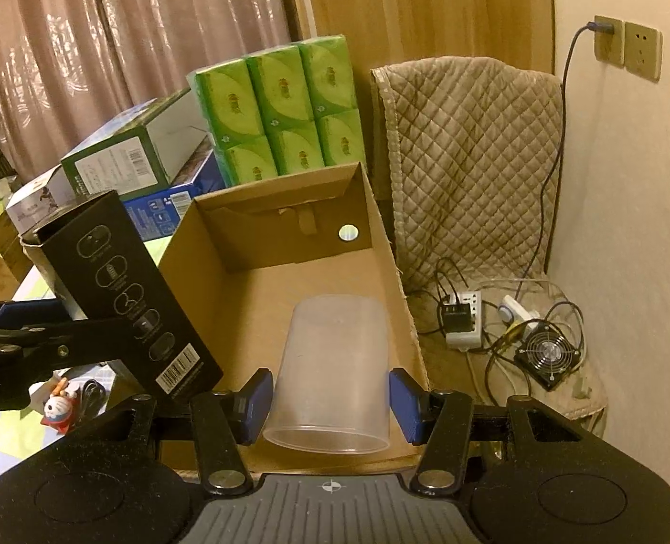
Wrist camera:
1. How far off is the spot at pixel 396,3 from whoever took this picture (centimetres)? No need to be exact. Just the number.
52
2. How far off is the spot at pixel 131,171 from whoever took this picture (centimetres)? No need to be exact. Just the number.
52
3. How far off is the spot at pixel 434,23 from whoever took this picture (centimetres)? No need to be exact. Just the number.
55
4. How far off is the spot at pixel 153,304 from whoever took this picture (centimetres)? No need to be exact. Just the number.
16
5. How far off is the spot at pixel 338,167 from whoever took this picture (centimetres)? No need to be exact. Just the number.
40
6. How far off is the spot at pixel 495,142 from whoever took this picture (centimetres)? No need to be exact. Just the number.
65
